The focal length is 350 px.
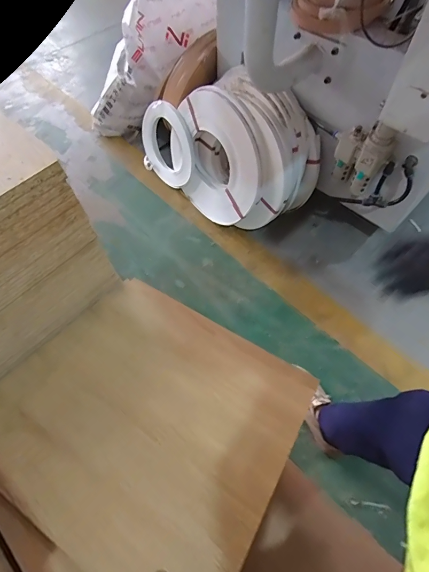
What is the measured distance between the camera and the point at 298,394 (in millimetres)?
556

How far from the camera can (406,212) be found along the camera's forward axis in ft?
3.08

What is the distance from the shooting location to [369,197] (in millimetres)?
907

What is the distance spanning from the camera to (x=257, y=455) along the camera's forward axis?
505 mm

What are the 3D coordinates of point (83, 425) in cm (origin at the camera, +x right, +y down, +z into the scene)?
(-19.5, 20.6, 53.3)

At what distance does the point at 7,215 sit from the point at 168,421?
357mm

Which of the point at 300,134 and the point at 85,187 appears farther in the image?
the point at 85,187

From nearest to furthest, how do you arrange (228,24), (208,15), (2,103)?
1. (228,24)
2. (208,15)
3. (2,103)

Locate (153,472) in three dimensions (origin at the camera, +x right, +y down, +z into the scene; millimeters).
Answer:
(-85, 258, 504)

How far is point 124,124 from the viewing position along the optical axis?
1.33 m

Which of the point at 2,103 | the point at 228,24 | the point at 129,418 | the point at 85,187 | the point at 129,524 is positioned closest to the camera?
the point at 129,524

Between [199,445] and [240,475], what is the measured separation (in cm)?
6.8

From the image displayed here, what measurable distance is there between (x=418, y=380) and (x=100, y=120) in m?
1.39

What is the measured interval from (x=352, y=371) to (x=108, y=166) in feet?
3.61

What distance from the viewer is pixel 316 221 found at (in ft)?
3.89

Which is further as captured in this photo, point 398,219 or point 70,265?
point 398,219

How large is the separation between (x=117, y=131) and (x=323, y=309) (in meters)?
1.04

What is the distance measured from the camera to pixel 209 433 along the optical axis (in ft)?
1.71

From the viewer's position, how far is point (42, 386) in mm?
567

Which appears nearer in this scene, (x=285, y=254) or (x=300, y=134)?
(x=300, y=134)

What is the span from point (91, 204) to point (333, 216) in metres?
0.85

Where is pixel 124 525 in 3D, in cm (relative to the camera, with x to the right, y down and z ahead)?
(-11.7, 31.0, 47.6)

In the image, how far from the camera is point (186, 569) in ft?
1.48
